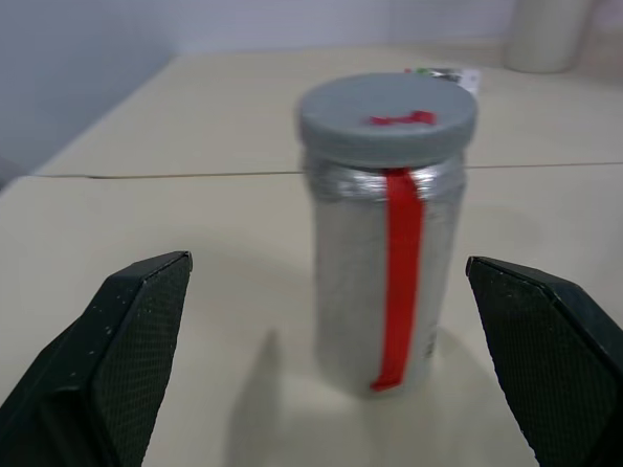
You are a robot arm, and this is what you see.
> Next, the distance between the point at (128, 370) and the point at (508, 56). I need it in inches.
22.9 in
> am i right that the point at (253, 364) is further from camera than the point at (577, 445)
Yes
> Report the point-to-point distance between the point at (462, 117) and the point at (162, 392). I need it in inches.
3.7 in
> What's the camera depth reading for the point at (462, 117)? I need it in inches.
4.2 in
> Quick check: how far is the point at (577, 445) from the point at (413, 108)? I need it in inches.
3.3 in
